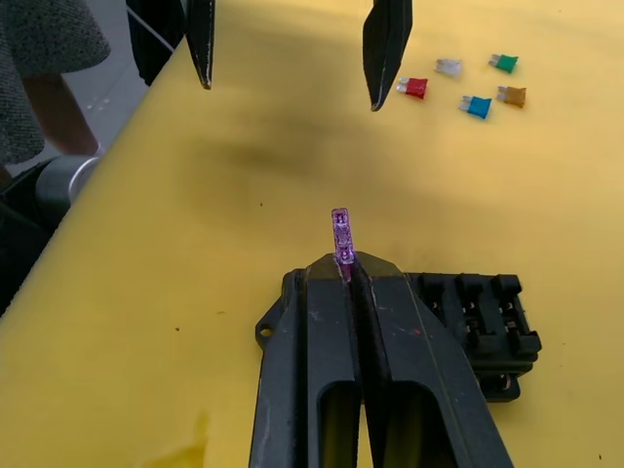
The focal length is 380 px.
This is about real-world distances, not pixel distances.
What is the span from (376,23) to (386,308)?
15.3 cm

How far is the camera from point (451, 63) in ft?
0.954

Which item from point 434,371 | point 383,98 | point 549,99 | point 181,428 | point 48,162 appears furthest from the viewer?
point 48,162

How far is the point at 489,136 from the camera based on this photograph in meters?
0.248

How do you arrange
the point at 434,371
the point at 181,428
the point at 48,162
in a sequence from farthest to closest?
the point at 48,162
the point at 181,428
the point at 434,371

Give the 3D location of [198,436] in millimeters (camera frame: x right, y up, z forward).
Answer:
(-41, -74, 135)

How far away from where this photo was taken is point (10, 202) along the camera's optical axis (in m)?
0.301

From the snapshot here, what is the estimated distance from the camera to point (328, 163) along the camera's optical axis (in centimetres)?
21.8

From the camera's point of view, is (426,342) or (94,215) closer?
(426,342)

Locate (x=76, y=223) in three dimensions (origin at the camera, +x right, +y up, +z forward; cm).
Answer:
(-11.4, 0.1, 18.1)

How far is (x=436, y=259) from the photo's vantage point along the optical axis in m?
0.189

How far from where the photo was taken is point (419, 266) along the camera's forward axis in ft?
0.611

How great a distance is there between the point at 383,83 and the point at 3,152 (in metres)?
0.594

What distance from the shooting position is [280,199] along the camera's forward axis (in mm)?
199

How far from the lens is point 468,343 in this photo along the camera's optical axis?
0.142 meters

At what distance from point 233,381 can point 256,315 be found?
0.092 feet

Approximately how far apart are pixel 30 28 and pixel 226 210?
0.641 metres

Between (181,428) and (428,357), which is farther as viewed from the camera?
(181,428)

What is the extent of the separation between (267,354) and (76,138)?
1020mm

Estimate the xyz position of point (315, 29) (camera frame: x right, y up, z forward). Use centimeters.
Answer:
(0.1, 15.4, 29.9)

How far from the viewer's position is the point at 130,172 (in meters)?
0.202

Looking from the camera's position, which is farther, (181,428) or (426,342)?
(181,428)

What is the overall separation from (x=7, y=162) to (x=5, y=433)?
1.834ft
